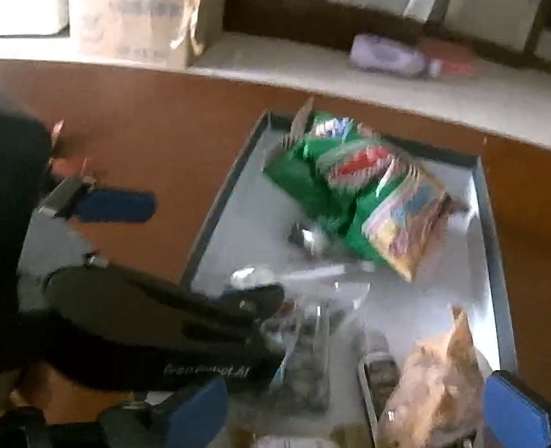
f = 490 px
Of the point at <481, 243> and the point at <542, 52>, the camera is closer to the point at <481, 243>.
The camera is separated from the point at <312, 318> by twenty-four centimetres.
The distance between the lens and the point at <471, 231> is thirty-two centimetres.
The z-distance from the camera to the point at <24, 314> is thirteen centimetres.
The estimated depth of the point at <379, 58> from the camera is one hundred sixty-three centimetres.
